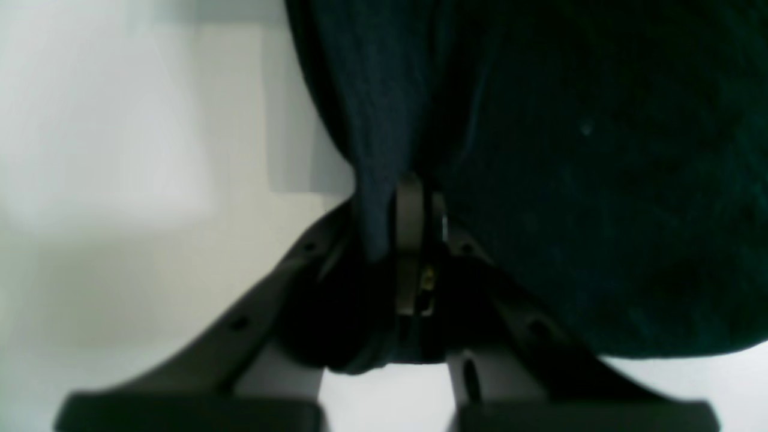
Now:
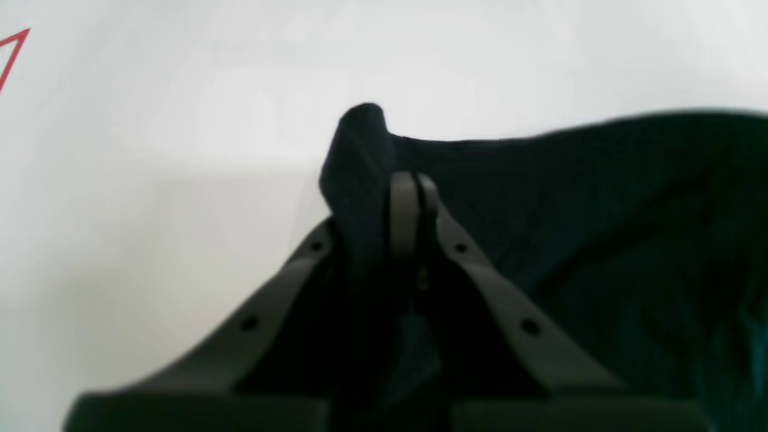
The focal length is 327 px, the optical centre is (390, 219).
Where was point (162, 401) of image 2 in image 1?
on the gripper
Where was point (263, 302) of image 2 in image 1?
on the gripper
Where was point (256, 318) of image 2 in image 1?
on the gripper
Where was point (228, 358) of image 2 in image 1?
on the gripper
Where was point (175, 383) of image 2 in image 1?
on the gripper
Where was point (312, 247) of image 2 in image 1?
on the gripper
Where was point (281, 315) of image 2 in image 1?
on the gripper
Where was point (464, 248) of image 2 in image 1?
on the gripper
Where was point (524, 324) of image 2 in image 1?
on the gripper
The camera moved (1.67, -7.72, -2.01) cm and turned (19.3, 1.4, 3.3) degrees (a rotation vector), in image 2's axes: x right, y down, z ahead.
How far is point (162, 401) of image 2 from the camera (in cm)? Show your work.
Match in image 1: it moves with the camera, so can't triangulate
Depth by eye ≈ 4.1 cm
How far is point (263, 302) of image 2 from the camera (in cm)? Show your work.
Match in image 1: it moves with the camera, so can't triangulate
Depth by eye ≈ 7.0 cm
